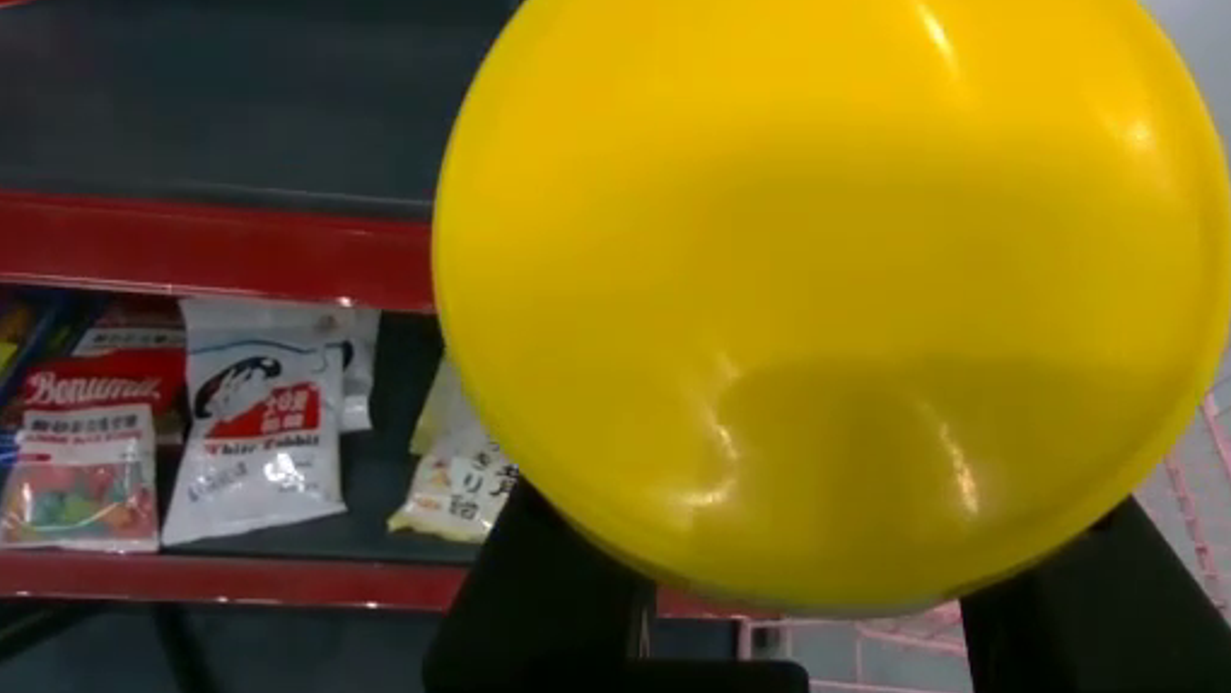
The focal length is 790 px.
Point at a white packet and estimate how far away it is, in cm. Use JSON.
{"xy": [257, 484], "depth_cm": 66.1}
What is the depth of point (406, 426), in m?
0.73
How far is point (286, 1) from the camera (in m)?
0.42
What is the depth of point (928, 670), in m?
1.13
